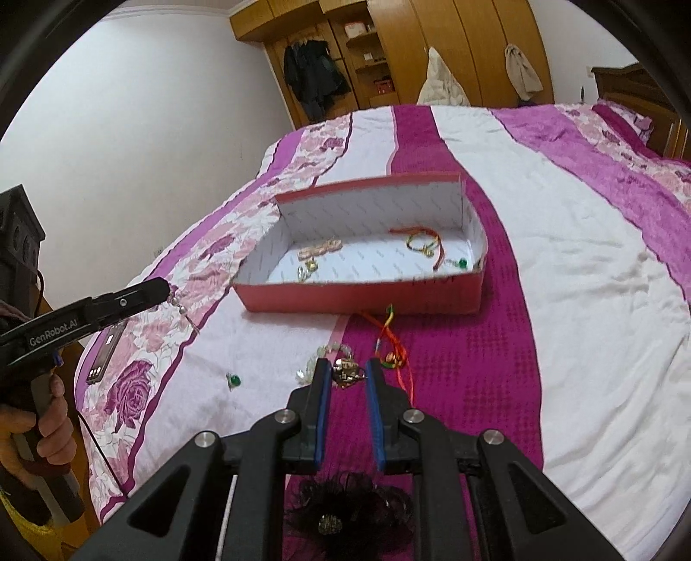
At what distance from the camera does point (338, 323) appear? Answer: 10.5 inches
whats closer to the camera point (313, 77) or point (143, 218) Answer: point (143, 218)
If I'm looking through this camera, how far away is point (378, 214)? Answer: 14.1 inches
For this image, is the camera closer to point (323, 102) or not, when compared with point (559, 288)? Return a boolean. Answer: false
Could you tell me how far apart point (378, 214) and point (313, 77) really are? Answer: 117.4 inches
the camera and point (437, 258) more than 30 inches apart? Return a boolean. Answer: false
